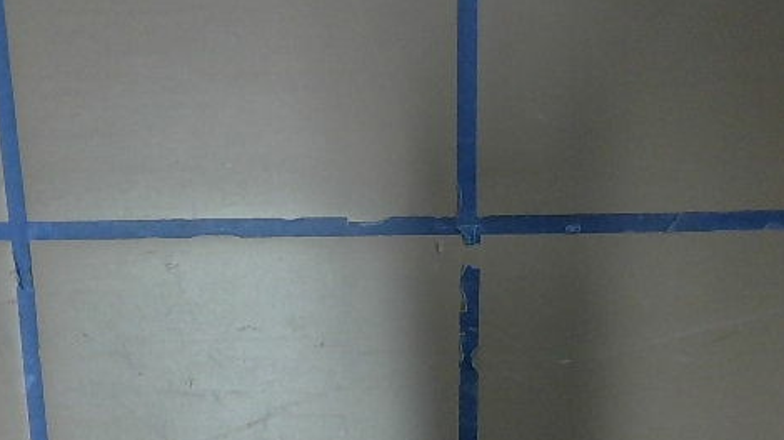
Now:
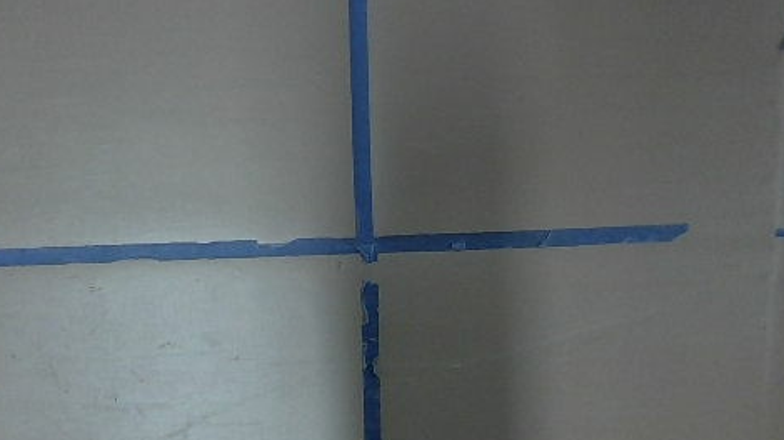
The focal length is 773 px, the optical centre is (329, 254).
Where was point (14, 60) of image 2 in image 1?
[89, 17]
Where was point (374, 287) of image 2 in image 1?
[475, 272]
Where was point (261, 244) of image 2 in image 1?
[351, 221]
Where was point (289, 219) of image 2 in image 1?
[383, 194]
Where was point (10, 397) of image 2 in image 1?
[81, 378]
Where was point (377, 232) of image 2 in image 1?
[481, 212]
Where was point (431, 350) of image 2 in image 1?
[536, 344]
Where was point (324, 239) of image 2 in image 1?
[421, 218]
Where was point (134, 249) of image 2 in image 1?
[214, 224]
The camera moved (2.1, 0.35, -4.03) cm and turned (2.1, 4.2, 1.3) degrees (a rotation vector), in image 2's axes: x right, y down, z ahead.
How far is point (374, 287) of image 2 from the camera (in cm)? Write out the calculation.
Same point in image 1: (475, 272)
Lens distortion: small
Without the rotation = (475, 272) rotated by (-2.1, -4.2, -1.3) degrees = (418, 297)
Parallax in x = 418 - 374 = 44 px
Pixels from centre = 418 - 329 = 89 px
Depth = (focal length * move right - pixels from centre * move ahead) / parallax = (773 * 2.1 - 89 * (-4.03)) / 44 = (1623.3 - (-358.67)) / 44 = 1981.97 / 44 = 45.0 cm
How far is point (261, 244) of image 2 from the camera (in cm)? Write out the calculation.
Same point in image 1: (351, 221)
Lens distortion: small
Without the rotation = (351, 221) rotated by (-2.1, -4.2, -1.3) degrees = (294, 250)
Parallax in x = 294 - 261 = 33 px
Pixels from centre = 294 - 329 = -35 px
Depth = (focal length * move right - pixels from centre * move ahead) / parallax = (773 * 2.1 - (-35) * (-4.03)) / 33 = (1623.3 - 141.05) / 33 = 1482.25 / 33 = 44.9 cm
